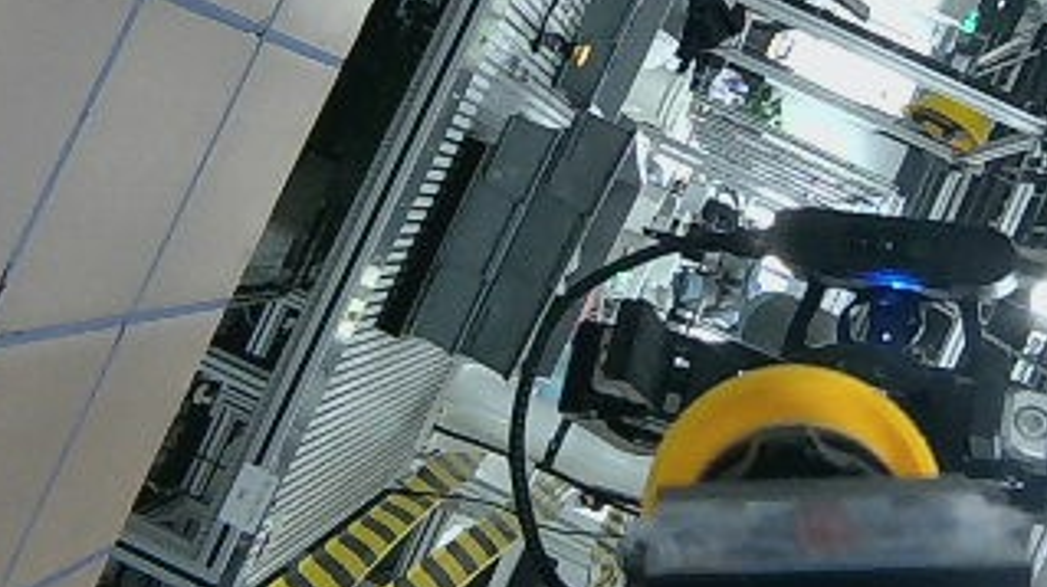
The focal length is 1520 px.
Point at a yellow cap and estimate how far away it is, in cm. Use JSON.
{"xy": [789, 395], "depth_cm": 19.6}
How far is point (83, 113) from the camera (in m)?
0.912
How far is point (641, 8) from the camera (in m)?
2.643
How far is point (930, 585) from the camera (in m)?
0.141
